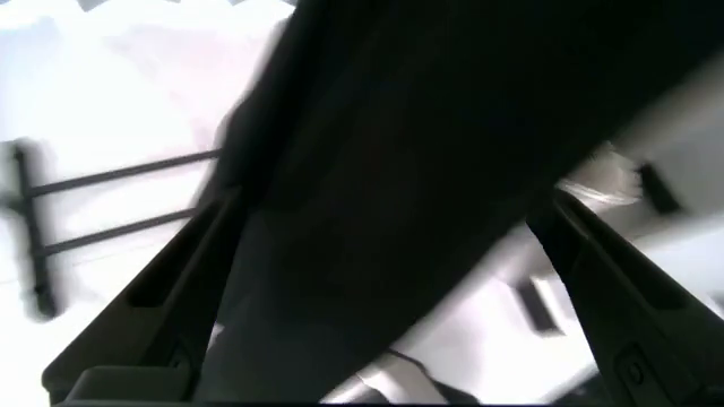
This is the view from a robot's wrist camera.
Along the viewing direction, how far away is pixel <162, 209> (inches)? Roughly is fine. 34 in
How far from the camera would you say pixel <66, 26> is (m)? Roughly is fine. 0.96 m
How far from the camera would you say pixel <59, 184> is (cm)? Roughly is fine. 83 cm
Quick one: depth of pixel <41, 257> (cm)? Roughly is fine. 75 cm
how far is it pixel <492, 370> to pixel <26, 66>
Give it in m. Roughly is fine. 1.40 m
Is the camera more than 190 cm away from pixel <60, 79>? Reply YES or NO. NO
